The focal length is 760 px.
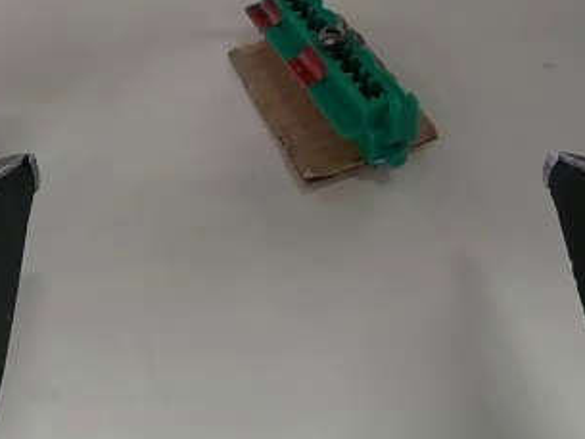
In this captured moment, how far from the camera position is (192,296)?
0.123 m

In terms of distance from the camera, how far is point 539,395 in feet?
0.364

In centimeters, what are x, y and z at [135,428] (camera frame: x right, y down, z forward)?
(-2.3, 3.0, 11.1)

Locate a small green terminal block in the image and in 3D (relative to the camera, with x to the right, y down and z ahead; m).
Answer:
(344, 68), at (0.010, -0.028, 0.140)

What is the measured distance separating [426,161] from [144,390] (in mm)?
61

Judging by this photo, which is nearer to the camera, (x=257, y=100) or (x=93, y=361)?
(x=93, y=361)

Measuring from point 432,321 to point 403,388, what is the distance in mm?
12

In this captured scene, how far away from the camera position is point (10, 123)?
14.6 cm

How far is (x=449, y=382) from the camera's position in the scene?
0.113 m

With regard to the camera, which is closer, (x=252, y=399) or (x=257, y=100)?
(x=252, y=399)

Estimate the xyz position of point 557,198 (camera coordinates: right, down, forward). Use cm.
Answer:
(3.3, -0.3, 9.8)

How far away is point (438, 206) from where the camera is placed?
12.9cm

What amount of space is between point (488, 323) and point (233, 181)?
5.0cm

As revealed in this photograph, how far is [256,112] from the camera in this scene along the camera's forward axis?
148 mm

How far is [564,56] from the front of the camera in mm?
147

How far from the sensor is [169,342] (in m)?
0.118

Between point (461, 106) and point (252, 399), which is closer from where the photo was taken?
point (252, 399)

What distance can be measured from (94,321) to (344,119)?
5.6 cm
